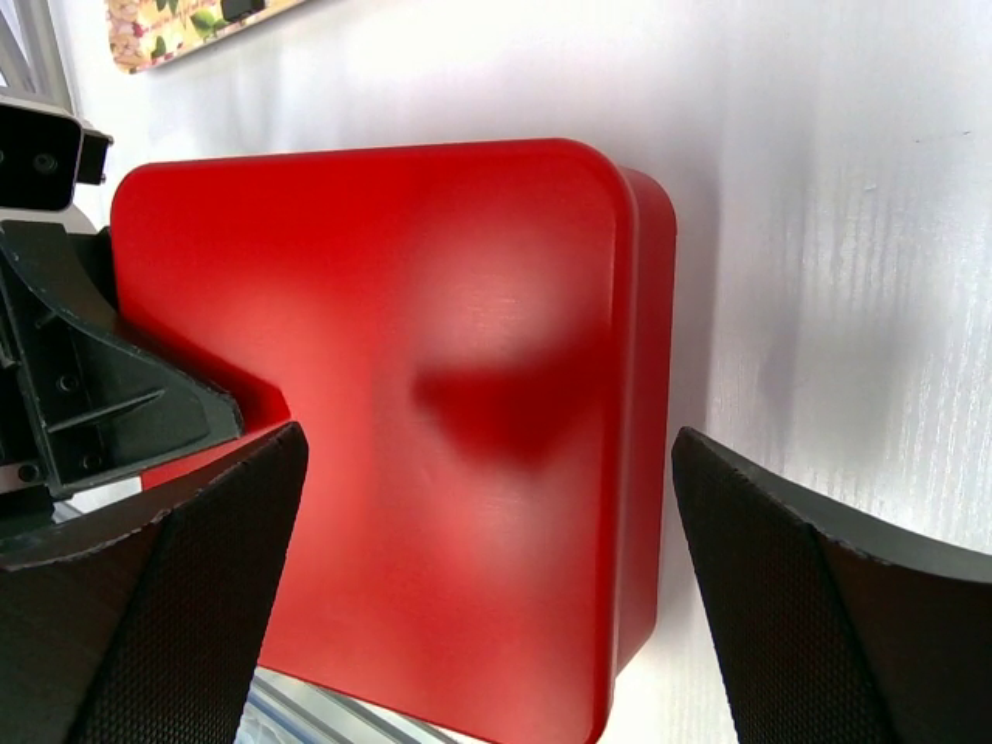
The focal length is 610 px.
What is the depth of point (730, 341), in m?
0.194
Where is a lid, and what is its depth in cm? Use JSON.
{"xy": [434, 403], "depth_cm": 17.3}
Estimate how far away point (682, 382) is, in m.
0.205
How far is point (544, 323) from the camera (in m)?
0.155
